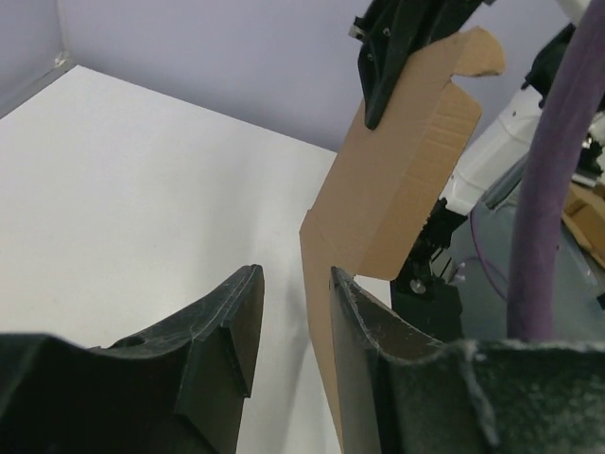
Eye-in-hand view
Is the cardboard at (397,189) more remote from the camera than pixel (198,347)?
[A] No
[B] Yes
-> B
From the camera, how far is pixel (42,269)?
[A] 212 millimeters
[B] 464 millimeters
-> B
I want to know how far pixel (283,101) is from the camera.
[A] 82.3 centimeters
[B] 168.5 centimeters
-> A
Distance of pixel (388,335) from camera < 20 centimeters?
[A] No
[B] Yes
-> B
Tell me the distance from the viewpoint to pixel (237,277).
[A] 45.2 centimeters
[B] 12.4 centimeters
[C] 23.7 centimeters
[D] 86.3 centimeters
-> B
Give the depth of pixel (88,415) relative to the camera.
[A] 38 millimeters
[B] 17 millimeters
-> A
